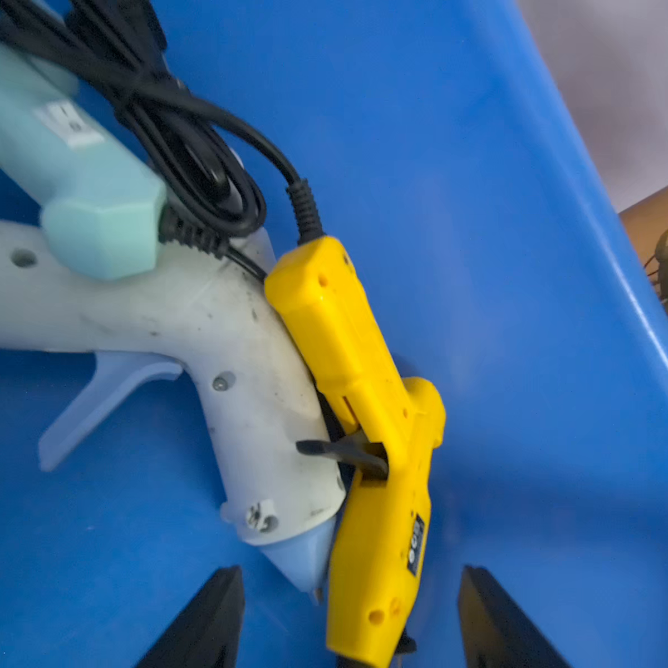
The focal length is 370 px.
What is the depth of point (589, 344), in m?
0.138
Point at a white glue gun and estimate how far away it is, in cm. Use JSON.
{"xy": [156, 312], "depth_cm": 11.5}
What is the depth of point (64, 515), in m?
0.121
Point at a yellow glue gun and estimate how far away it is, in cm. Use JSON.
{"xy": [359, 358], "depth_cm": 13.4}
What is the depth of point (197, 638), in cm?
6.6
